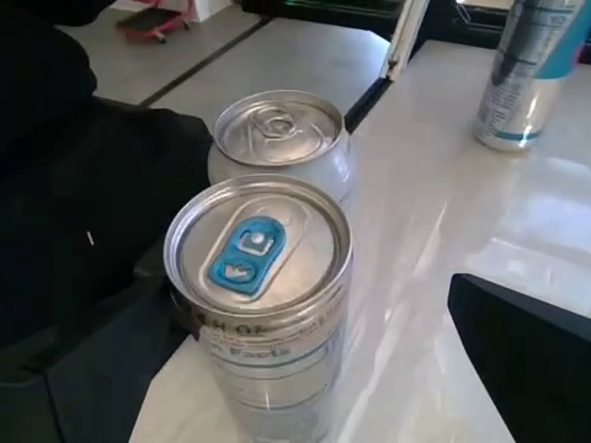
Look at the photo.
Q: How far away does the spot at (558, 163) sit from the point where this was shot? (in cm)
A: The camera is 33.8cm from the spot at (558, 163).
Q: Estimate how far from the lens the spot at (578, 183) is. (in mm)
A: 320mm.
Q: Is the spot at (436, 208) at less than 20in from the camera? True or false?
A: true
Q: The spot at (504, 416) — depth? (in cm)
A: Roughly 8.9cm from the viewpoint.
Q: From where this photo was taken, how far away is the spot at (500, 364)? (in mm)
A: The camera is 89mm from the spot at (500, 364).
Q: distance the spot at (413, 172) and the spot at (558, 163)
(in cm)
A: They're about 11.9cm apart.
